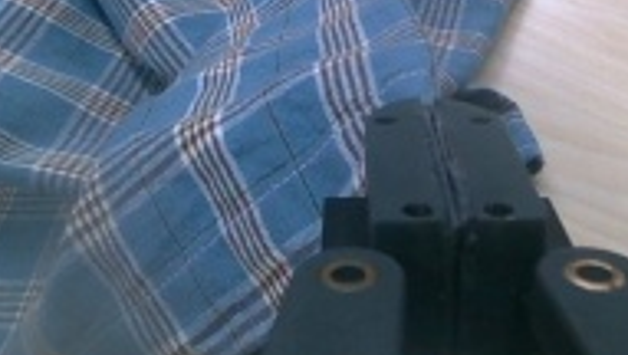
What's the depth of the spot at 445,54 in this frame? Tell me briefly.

Close to 276 mm.

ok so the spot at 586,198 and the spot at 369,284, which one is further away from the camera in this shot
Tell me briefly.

That's the spot at 586,198.

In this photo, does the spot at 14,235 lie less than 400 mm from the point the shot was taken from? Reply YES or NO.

YES

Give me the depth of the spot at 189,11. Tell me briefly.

I'd say 273 mm.

